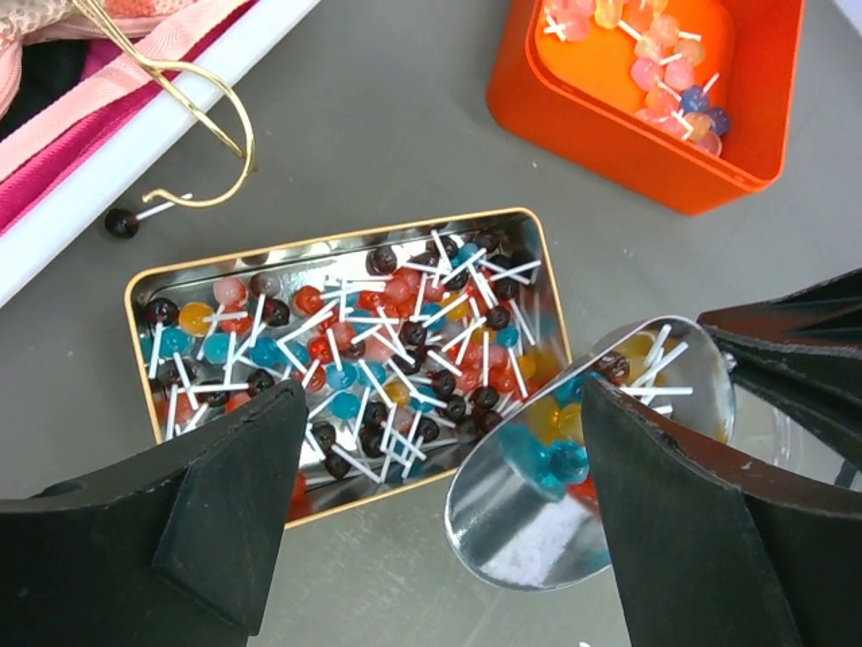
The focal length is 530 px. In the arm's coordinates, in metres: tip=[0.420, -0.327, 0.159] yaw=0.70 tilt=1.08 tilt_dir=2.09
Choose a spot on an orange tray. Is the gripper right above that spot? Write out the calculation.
Orange tray: pixel (567, 97)
Where the gripper would land: (365, 405)
Offset right in the picture ≈ 0.099 m
Offset up in the picture ≈ 0.166 m
Picture right, in the arm's axes = (cos(yaw), sin(yaw)) = (cos(0.70), sin(0.70)) = (0.765, 0.644)
Picture up, in the arm's axes = (-sin(yaw), cos(yaw)) = (-0.644, 0.765)
Move = offset right × picture right + offset up × picture up = 0.099 × (0.765, 0.644) + 0.166 × (-0.644, 0.765) = (-0.031, 0.191) m
Goal = tip + move = (0.420, -0.327) + (-0.031, 0.191) = (0.389, -0.136) m
Length of the move = √((-0.031)² + 0.191²) = 0.193 m
Lined up (within 0.02 m)? 0.193 ≥ 0.02, so no
